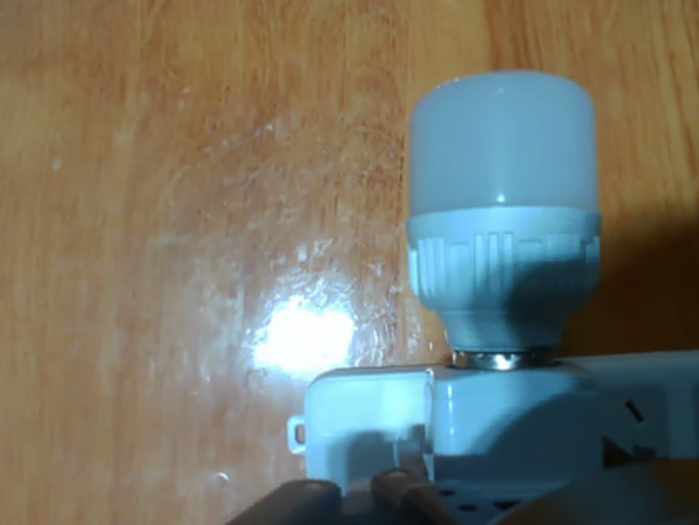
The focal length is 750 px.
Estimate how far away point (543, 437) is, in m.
0.162
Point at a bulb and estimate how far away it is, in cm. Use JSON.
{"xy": [505, 200], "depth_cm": 18.4}
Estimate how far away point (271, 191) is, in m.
0.280
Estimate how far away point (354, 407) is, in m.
0.241
